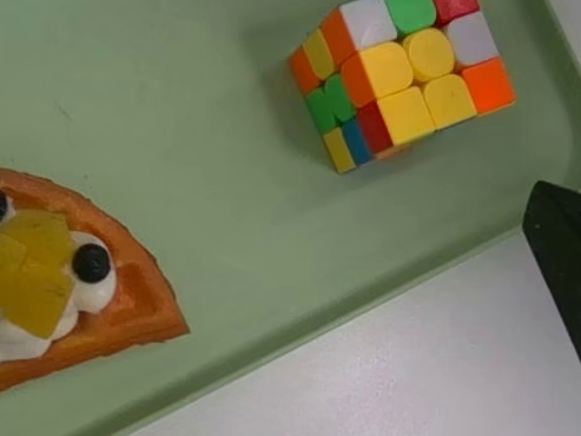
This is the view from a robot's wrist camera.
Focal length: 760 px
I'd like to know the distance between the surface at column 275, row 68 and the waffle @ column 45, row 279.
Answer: My estimate is 14.3 cm.
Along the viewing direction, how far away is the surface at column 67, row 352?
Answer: Around 25.2 cm.
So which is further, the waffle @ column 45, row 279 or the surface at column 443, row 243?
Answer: That would be the surface at column 443, row 243.
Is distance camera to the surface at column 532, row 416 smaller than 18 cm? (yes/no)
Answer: no
